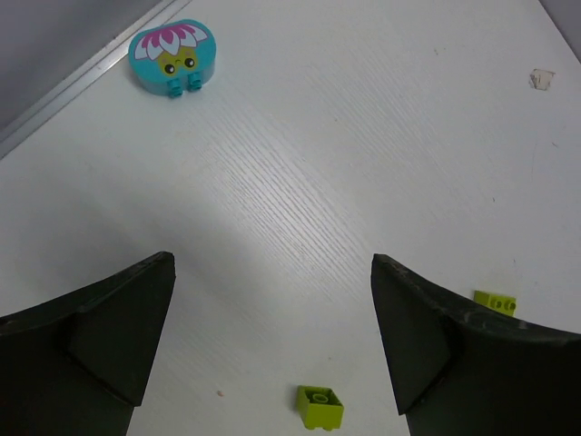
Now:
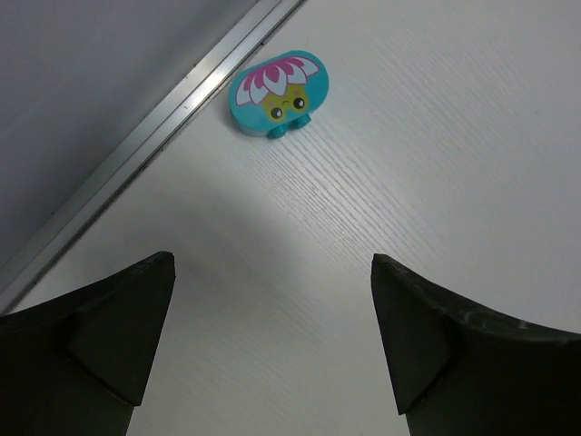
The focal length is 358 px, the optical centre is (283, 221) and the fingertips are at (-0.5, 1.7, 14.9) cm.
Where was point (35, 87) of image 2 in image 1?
out of view
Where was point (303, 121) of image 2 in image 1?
[194, 78]
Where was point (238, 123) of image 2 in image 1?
[137, 75]
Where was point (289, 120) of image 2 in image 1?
[182, 76]
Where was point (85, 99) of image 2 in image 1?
out of view
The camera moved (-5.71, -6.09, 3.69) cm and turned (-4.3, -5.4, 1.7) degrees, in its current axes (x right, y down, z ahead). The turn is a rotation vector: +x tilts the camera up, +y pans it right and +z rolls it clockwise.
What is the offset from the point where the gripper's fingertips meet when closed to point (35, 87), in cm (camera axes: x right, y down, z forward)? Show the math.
Match in image 1: out of view, so can't triangulate
Depth ~ 15.4 cm
Right of the camera = (x - centre x) * depth / focal length = (35 - 283) * 15.4 / 358 = -10.7 cm
Down from the camera = (y - centre y) * depth / focal length = (87 - 221) * 15.4 / 358 = -5.8 cm
From the fingertips = (right, down, depth) - fingertips = (-10.7, -5.8, 15.4) - (-0.5, 1.7, 14.9) = (-10.2, -7.5, 0.5) cm
Would closing now pinch that exact spot? no
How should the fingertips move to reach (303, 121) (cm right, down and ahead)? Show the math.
Match in image 1: (194, 78)
Lens distortion: small
Corrected for the turn = (194, 78) rotated by (4.3, 5.4, -1.7) degrees = (222, 51)
Parallax in x = 222 - 303 = -81 px
Pixels from centre = 222 - 283 = -61 px
Depth = (focal length * move right - pixels from centre * move ahead) / parallax = (358 * (-5.71) - (-61) * 3.69) / (-81) = (-2044.18 - (-225.09)) / (-81) = -1819.09 / (-81) = 22.5 cm
Right of the camera = (x - centre x) * depth / focal length = (303 - 283) * 22.5 / 358 = 1.3 cm
Down from the camera = (y - centre y) * depth / focal length = (121 - 221) * 22.5 / 358 = -6.3 cm
From the fingertips = (right, down, depth) - fingertips = (1.3, -6.3, 22.5) - (-0.5, 1.7, 14.9) = (1.8, -8.0, 7.6) cm
Would closing now pinch that exact spot? no
